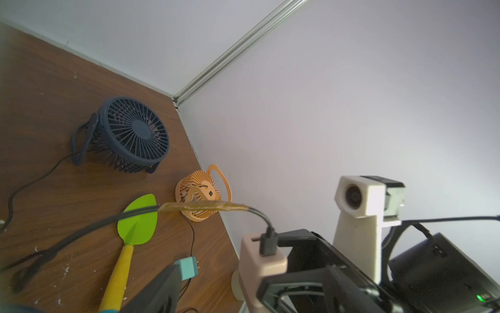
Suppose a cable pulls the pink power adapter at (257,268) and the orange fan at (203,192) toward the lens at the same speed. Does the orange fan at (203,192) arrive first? No.
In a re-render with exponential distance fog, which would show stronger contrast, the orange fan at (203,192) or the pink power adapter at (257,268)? The pink power adapter.
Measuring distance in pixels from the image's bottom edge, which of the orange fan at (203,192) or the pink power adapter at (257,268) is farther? The orange fan.
